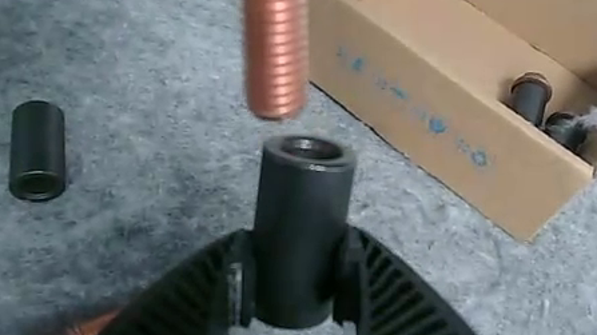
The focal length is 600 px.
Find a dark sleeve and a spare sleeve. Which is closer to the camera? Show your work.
Dark sleeve: at (305, 191), depth ≈ 10.5 cm
Spare sleeve: at (38, 151), depth ≈ 20.9 cm
Depths: 10.5 < 20.9
Answer: dark sleeve
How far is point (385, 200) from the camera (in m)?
0.256
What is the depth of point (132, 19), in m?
0.288
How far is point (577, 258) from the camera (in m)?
0.266
